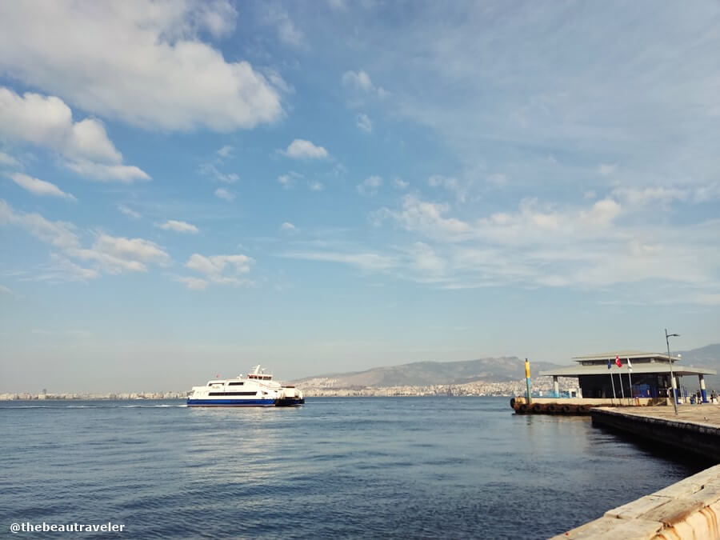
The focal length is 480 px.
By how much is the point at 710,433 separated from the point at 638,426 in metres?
18.5

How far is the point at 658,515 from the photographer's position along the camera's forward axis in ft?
30.7

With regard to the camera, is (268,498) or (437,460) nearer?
(268,498)

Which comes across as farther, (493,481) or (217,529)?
(493,481)

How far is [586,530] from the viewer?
8664 mm

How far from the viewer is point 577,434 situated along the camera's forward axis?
50.7m

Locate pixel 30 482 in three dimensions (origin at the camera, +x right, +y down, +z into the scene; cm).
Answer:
(-1915, 1238, 2786)

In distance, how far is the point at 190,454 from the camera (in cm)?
3981

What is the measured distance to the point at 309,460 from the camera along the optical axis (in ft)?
118

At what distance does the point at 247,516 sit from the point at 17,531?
337 inches

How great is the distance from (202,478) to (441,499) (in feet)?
48.6

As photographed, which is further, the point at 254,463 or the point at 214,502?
the point at 254,463

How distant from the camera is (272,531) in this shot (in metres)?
17.9

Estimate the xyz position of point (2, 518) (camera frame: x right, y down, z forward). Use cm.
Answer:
(-1502, 1046, 2014)

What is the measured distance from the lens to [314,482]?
89.4 feet

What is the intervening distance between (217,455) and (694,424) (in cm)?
3501

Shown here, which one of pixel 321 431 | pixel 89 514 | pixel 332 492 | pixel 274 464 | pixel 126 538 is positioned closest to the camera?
pixel 126 538

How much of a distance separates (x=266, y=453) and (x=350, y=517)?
2289 cm

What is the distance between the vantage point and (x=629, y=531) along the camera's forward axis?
327 inches

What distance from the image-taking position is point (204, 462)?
35219mm

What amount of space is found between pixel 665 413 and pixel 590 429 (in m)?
8.92

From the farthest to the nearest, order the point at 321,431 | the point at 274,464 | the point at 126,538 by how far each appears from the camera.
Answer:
the point at 321,431 → the point at 274,464 → the point at 126,538

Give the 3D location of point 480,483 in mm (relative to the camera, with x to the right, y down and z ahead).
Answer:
(6494, 11521, 25828)
